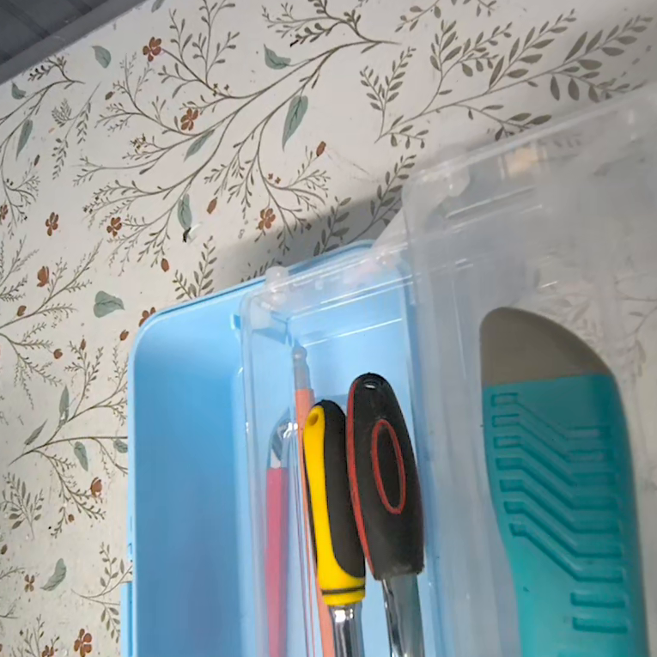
1. From end to end, how long is the black-and-red handle at (383, 474), in cm? Reply in plain English.
Physically, the black-and-red handle at (383, 474) is about 6 centimeters in length.
2. Any idea how wide the black-and-red handle at (383, 474) is, in cm? Reply in plain English.
Edge to edge, the black-and-red handle at (383, 474) spans 2 centimeters.
3. Looking at this photo, is the teal ribbed utility knife or the black-and-yellow tool handle at (337, 549) farther from where the picture was taken? Reply in plain English.
From the camera's viewpoint, the farther of the teal ribbed utility knife and the black-and-yellow tool handle at (337, 549) is the black-and-yellow tool handle.
